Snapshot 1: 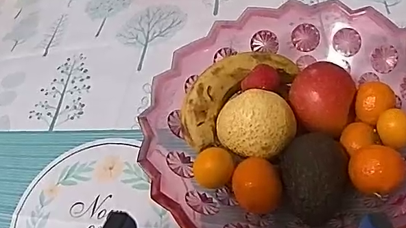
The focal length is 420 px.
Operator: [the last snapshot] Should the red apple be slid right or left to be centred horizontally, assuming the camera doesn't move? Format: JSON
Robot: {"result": "left"}
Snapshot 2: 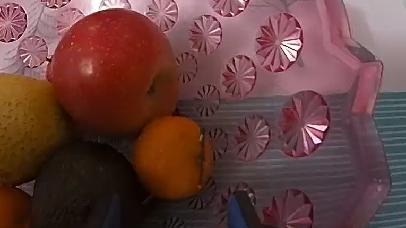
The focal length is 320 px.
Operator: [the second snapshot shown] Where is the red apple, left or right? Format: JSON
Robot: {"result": "left"}
